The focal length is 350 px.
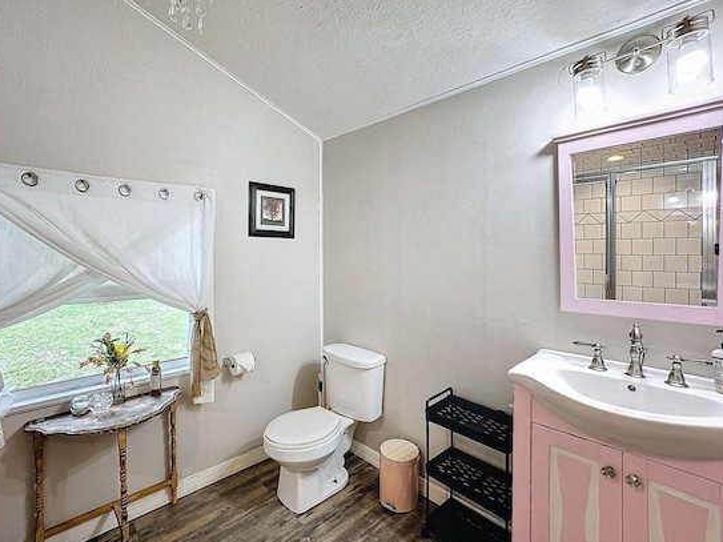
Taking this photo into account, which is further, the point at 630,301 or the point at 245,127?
the point at 245,127

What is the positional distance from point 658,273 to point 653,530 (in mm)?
879

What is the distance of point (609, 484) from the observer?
50.6 inches

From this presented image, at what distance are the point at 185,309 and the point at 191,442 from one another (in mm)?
810

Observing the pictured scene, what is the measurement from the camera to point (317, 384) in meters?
2.79

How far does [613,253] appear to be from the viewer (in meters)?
1.54

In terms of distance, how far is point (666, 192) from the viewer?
142cm

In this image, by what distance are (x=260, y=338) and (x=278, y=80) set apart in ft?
5.58

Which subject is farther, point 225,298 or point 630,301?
point 225,298

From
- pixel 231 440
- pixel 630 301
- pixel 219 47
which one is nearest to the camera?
pixel 630 301

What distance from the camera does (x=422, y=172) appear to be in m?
2.11

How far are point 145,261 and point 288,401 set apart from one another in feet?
4.64

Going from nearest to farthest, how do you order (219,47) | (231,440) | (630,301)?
(630,301) < (219,47) < (231,440)

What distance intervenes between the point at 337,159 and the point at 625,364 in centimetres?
206

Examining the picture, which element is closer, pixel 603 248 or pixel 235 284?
pixel 603 248

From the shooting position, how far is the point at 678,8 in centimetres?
131

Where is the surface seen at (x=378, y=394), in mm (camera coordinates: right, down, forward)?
(103, 795, 2332)

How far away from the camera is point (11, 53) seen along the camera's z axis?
1.45 m

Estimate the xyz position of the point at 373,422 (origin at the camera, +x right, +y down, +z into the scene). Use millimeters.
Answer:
(72, 1025, 2456)

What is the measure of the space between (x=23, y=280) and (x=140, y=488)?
1.26 metres

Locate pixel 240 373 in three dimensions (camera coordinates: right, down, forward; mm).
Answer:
(-772, 640, 2214)

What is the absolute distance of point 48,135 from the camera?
61.5 inches

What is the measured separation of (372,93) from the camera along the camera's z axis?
2089 mm
